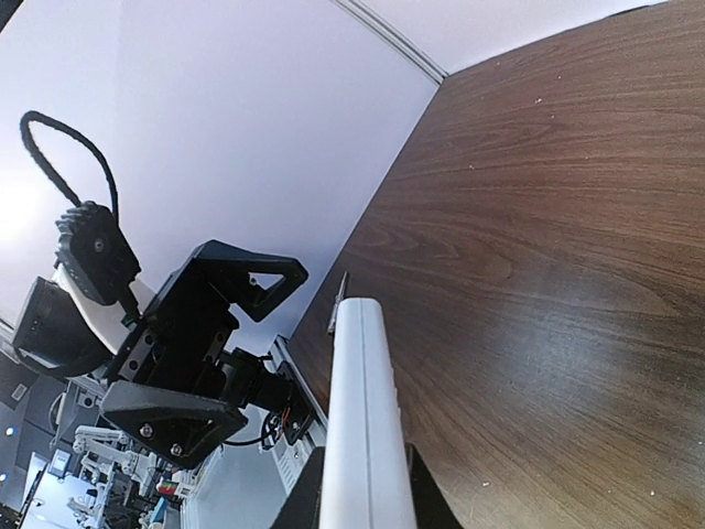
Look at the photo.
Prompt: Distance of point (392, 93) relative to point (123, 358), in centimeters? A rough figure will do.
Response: ~80 centimeters

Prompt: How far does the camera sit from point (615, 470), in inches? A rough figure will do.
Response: ~7 inches

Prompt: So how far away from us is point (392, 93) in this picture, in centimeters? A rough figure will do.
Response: ~81 centimeters

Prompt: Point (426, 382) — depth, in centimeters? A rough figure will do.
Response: ~37 centimeters

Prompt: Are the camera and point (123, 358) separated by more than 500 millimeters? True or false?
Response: false

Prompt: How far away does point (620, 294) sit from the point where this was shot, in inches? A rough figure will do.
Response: ~9 inches

